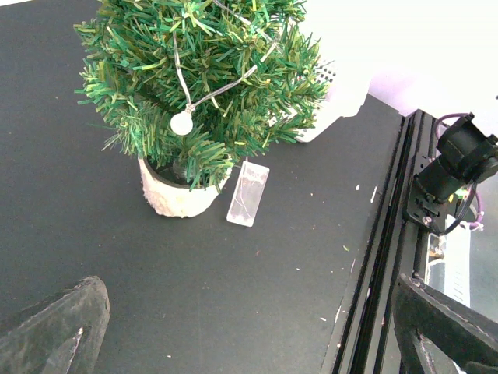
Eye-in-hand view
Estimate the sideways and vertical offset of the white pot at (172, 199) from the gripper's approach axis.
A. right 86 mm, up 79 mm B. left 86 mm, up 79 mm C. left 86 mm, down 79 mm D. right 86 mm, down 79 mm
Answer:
C
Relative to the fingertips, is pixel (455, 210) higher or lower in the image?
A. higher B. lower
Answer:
A
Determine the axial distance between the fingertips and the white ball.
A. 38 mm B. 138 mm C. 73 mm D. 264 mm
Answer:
B
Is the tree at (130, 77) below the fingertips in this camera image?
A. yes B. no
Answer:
B
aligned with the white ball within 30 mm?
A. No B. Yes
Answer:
A
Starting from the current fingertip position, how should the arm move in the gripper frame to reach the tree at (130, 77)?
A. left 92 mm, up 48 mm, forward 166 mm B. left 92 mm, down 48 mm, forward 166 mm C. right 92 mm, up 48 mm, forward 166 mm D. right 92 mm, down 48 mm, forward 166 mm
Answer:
A
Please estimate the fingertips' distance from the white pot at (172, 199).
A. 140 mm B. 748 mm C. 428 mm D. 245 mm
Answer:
D
